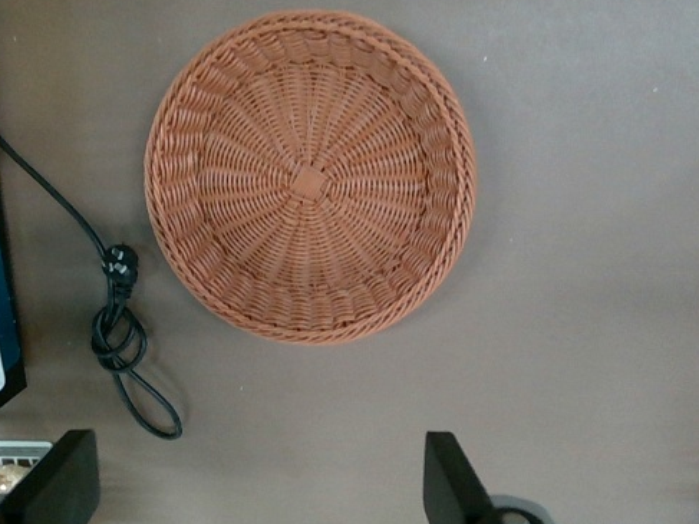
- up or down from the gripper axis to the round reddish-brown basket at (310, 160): up
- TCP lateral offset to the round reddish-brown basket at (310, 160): 18 mm to the right
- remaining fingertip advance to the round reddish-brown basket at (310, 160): 375 mm
